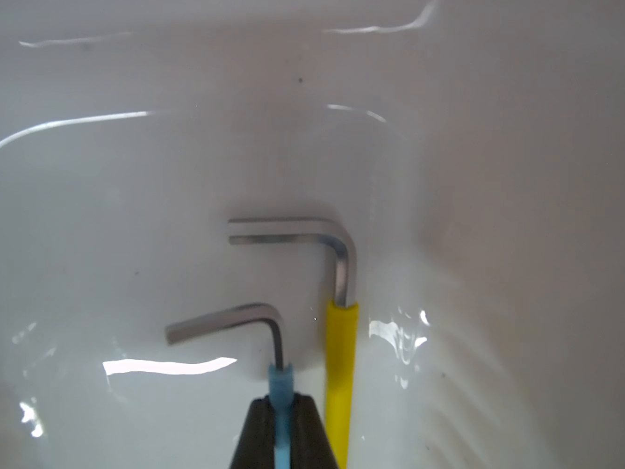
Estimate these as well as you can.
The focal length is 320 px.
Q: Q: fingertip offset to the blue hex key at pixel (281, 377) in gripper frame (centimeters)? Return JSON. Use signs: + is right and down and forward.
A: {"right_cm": 0.1, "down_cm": -1.7, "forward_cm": 0.2}
